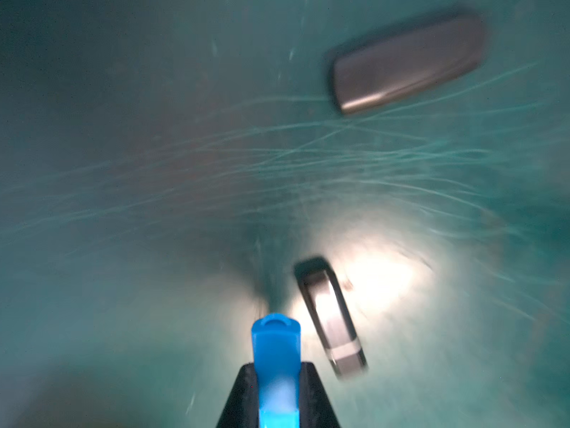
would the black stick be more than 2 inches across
No

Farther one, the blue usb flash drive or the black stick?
Farther: the black stick

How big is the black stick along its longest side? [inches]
About 2.5 inches.

